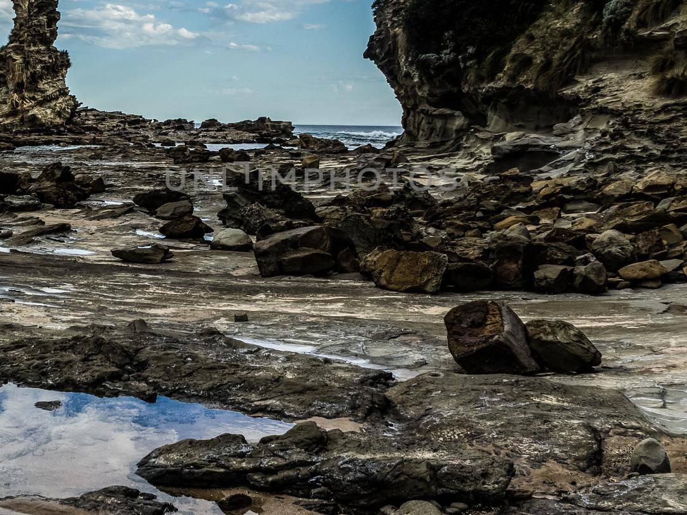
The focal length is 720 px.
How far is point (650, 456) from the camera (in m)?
4.203
